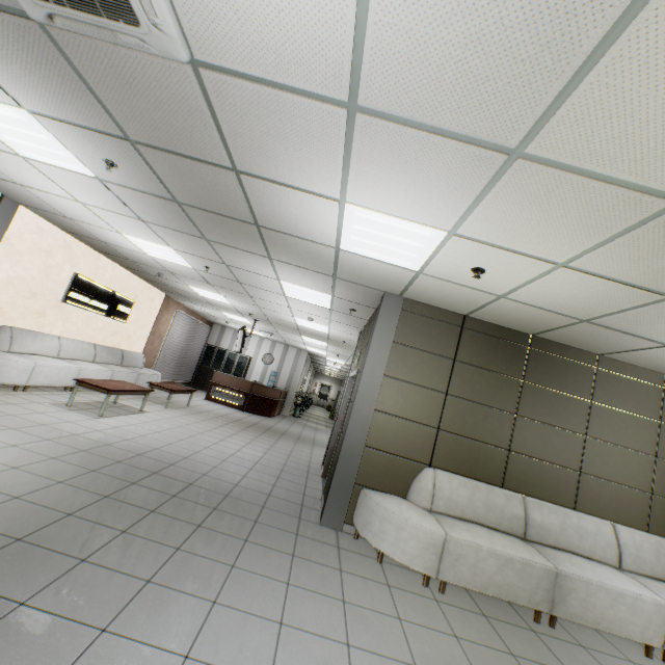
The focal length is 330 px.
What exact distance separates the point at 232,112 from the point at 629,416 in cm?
608

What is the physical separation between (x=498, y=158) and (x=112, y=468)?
5104mm

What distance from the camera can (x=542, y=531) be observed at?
4168 mm

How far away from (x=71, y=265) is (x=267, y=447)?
6158 millimetres

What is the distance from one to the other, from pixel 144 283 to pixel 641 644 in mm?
12573

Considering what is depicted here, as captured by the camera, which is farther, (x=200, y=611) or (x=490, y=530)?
(x=490, y=530)

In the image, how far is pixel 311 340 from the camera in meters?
12.3

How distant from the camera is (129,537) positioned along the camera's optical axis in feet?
9.32

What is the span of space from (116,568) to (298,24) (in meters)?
3.61

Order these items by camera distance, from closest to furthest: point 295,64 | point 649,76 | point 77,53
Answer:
point 649,76
point 295,64
point 77,53

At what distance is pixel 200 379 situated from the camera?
15.8 metres

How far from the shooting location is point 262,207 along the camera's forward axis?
349 cm

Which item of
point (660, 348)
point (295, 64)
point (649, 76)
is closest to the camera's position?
point (649, 76)

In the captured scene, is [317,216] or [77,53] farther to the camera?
[317,216]

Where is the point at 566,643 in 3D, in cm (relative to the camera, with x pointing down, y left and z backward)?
(305, -230, -326)

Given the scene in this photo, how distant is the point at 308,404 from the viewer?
901 inches

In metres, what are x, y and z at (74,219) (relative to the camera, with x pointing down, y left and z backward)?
(-2.05, 4.70, -6.05)

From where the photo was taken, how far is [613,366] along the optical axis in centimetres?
482

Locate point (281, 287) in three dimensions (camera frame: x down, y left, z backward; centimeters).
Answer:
(-87, 99, -641)

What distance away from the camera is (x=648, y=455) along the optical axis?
462cm

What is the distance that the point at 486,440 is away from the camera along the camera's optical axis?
15.1ft

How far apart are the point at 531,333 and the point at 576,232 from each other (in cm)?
266
